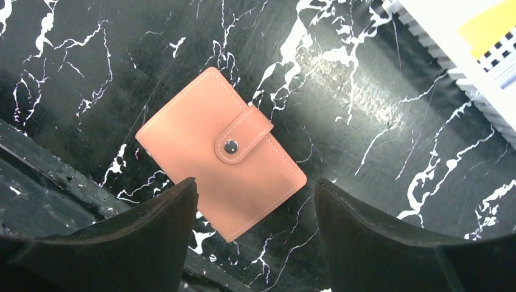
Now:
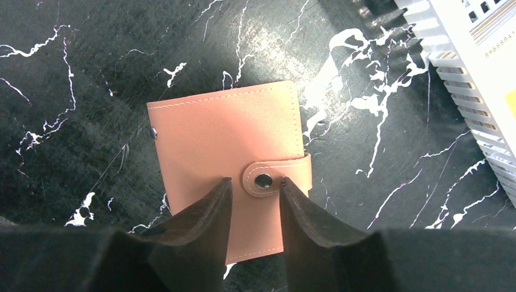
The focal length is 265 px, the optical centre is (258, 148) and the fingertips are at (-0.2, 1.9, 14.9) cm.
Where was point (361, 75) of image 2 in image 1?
[328, 30]
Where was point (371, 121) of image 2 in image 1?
[343, 71]
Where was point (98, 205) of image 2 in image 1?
[129, 154]
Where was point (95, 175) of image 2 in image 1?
[126, 130]
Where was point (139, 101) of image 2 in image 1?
[153, 70]
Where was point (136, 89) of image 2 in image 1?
[151, 61]
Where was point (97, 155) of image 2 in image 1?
[126, 114]
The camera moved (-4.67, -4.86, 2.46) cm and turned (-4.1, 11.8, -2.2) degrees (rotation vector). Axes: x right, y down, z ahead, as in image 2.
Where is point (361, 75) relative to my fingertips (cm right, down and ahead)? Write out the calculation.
Same point in image 1: (328, 30)
Lens distortion: small
Corrected for the turn = (328, 30) rotated by (4.1, -11.8, 2.2) degrees = (278, 13)
Parallax in x = 278 - 361 = -83 px
Pixels from centre = 278 - 258 = 20 px
Depth = (focal length · move right - pixels from centre · move ahead) / parallax = (265 · (-4.67) - 20 · 2.46) / (-83) = (-1237.55 - 49.2) / (-83) = -1286.75 / (-83) = 15.5 cm
Right of the camera = (x - centre x) · depth / focal length = (361 - 258) · 15.5 / 265 = 6.0 cm
Down from the camera = (y - centre y) · depth / focal length = (75 - 148) · 15.5 / 265 = -4.3 cm
Offset = (right, down, depth) - fingertips = (6.0, -4.3, 15.5) - (-0.2, 1.9, 14.9) = (6.2, -6.2, 0.6) cm
Between the fingers? no
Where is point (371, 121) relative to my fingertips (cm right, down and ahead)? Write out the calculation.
Same point in image 1: (343, 71)
Lens distortion: small
Corrected for the turn = (343, 71) rotated by (4.1, -11.8, 2.2) degrees = (290, 56)
Parallax in x = 290 - 371 = -81 px
Pixels from centre = 290 - 258 = 32 px
Depth = (focal length · move right - pixels from centre · move ahead) / parallax = (265 · (-4.67) - 32 · 2.46) / (-81) = (-1237.55 - 78.72) / (-81) = -1316.27 / (-81) = 16.3 cm
Right of the camera = (x - centre x) · depth / focal length = (371 - 258) · 16.3 / 265 = 7.0 cm
Down from the camera = (y - centre y) · depth / focal length = (121 - 148) · 16.3 / 265 = -1.7 cm
Offset = (right, down, depth) - fingertips = (7.0, -1.7, 16.3) - (-0.2, 1.9, 14.9) = (7.2, -3.6, 1.4) cm
Between the fingers? no
